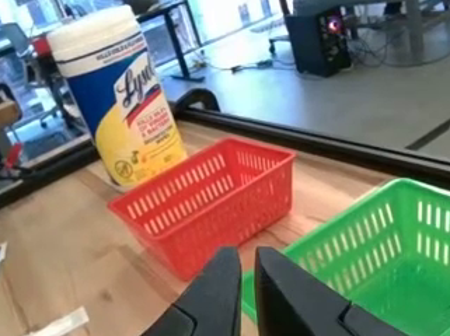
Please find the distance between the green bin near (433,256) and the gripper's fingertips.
around 242 mm
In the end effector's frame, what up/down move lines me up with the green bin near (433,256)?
down 90 mm
